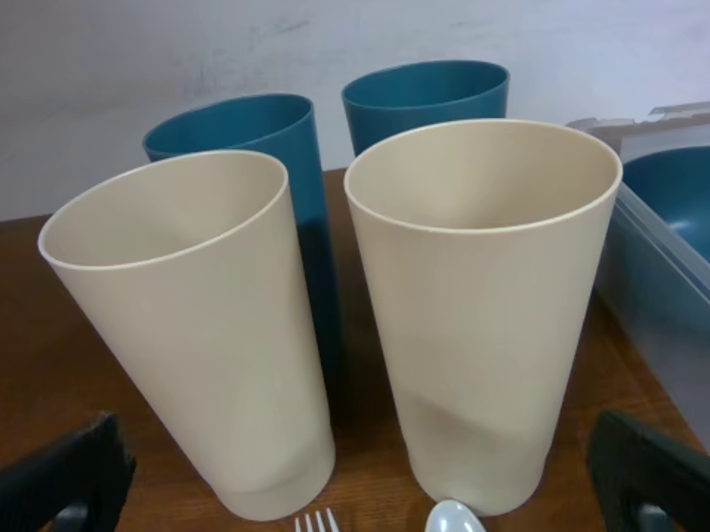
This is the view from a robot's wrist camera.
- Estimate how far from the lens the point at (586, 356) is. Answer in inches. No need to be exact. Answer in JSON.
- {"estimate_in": 12}
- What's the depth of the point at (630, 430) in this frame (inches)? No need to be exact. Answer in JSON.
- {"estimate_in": 3}
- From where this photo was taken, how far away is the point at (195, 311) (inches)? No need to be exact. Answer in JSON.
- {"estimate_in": 6}
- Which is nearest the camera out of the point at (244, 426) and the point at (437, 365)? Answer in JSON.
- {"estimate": "point at (437, 365)"}
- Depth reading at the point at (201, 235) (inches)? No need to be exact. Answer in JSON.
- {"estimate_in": 9}
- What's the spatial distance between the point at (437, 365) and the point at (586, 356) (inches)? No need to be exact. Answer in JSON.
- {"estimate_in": 7}
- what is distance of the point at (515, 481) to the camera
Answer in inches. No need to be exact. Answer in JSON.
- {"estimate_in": 8}
